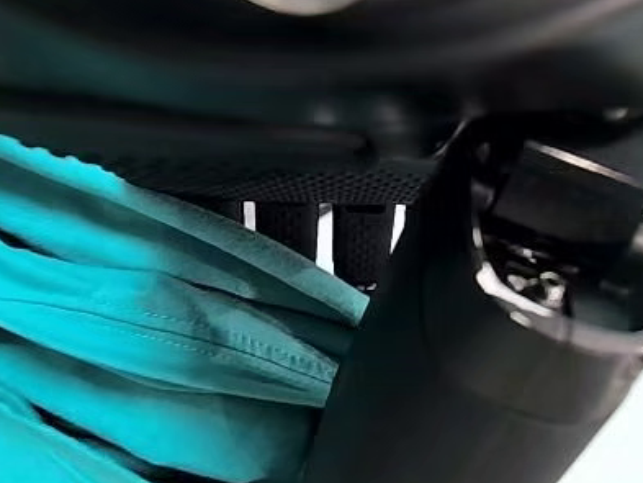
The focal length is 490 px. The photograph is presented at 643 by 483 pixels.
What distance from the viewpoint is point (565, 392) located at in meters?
0.060

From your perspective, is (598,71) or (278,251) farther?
(278,251)

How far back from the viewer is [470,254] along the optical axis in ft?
0.199

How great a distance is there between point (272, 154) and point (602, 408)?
0.055 m

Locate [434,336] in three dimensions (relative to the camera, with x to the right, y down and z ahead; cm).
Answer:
(1.5, 1.3, 6.5)

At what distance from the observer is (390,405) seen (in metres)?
0.073

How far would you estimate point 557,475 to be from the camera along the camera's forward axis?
0.072 meters

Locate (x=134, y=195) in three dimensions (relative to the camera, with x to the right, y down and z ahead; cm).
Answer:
(-3.5, -0.8, 9.6)

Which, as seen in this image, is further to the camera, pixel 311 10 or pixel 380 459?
pixel 380 459

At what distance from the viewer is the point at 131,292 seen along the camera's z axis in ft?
0.325

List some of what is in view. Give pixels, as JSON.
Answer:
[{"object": "bunched teal cloth", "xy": [36, 408]}]

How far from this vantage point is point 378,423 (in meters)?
0.075

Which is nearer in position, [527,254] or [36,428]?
[527,254]

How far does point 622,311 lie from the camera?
64 mm

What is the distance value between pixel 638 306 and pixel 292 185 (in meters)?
0.053

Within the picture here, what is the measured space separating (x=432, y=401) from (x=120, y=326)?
6.2cm

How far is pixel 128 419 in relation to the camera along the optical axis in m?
0.101

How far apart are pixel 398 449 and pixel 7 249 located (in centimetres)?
8.5
